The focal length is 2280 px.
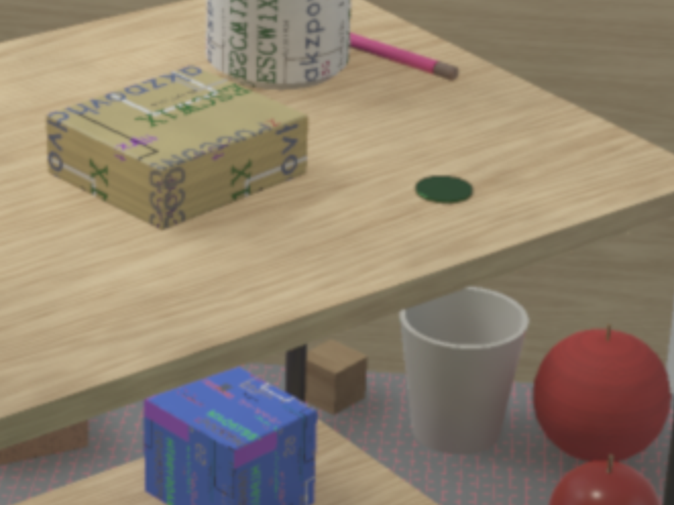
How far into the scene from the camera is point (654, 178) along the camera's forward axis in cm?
100.7

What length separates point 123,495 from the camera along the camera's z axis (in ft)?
4.102

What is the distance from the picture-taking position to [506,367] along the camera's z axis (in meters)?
1.299

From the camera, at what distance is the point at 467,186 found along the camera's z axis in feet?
3.243

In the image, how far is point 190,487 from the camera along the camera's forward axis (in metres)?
1.220

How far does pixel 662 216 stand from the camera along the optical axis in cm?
99.8
